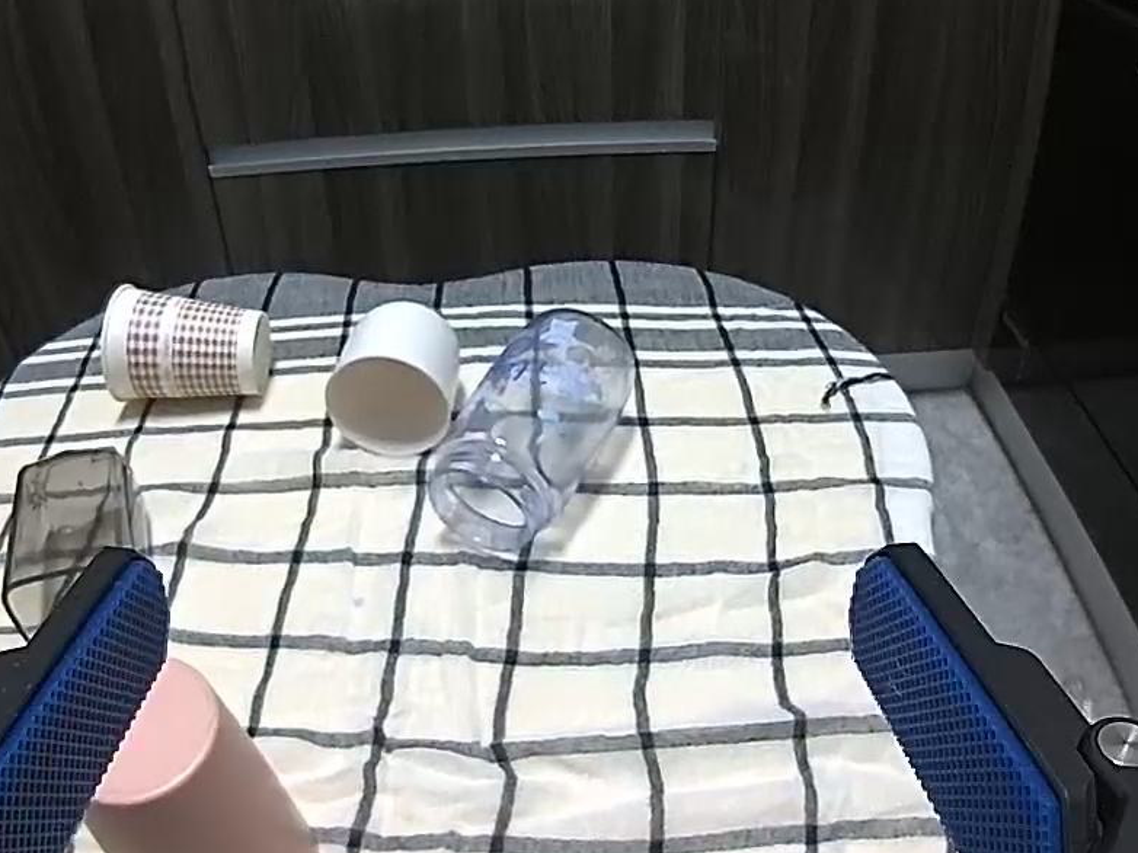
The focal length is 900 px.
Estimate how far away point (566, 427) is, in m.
0.419
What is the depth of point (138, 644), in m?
0.099
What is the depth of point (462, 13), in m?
0.918
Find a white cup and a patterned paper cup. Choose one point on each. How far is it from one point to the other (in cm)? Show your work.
White cup: at (393, 382), depth: about 46.3 cm
Patterned paper cup: at (159, 348), depth: about 50.2 cm
Offset across the image: about 14.8 cm
Depth offset = 50.2 - 46.3 = 3.9 cm
Total distance = sqrt(offset across the image^2 + depth offset^2) = sqrt(14.8^2 + 3.9^2) = 15.3 cm
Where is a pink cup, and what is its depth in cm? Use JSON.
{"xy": [191, 814], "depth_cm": 22.1}
